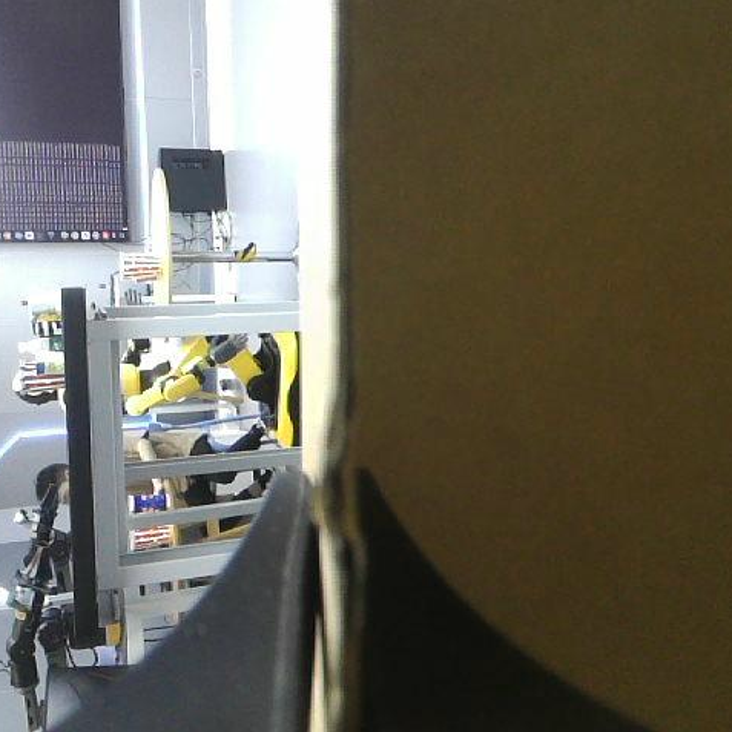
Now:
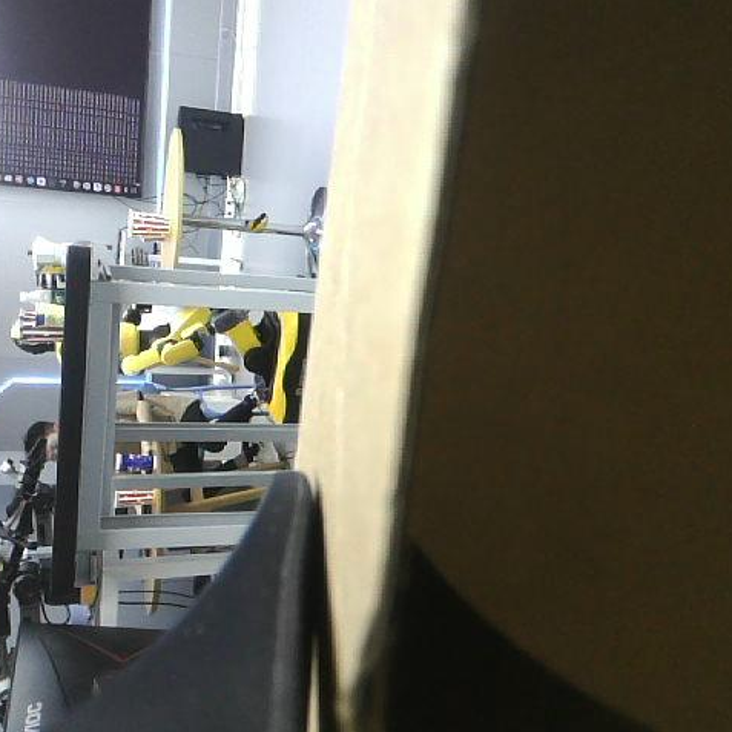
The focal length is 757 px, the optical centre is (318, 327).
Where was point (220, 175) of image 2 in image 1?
[205, 211]
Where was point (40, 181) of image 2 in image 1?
[29, 236]
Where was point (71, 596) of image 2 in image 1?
[96, 636]
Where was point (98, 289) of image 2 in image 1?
[95, 328]
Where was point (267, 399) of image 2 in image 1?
[274, 426]
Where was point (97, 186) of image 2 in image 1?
[85, 234]
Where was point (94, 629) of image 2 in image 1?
[122, 668]
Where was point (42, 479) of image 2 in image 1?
[56, 526]
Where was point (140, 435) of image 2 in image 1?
[151, 472]
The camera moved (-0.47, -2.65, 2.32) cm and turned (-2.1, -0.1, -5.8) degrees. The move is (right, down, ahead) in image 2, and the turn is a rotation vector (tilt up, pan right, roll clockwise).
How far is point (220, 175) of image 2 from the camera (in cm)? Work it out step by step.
Match in image 1: (205, 211)
Lens distortion: small
With the camera's turn undone = (205, 211) rotated by (2.1, 0.1, 5.8) degrees = (219, 172)
Disparity in y = 172 - 175 = -3 px, too small to triangulate
Depth ≈ 589.2 cm
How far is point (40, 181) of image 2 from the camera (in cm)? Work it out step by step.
Match in image 1: (29, 236)
Lens distortion: small
With the camera's turn undone = (29, 236) rotated by (2.1, 0.1, 5.8) degrees = (41, 179)
Disparity in y = 179 - 181 = -2 px, too small to triangulate
Depth ≈ 582.0 cm
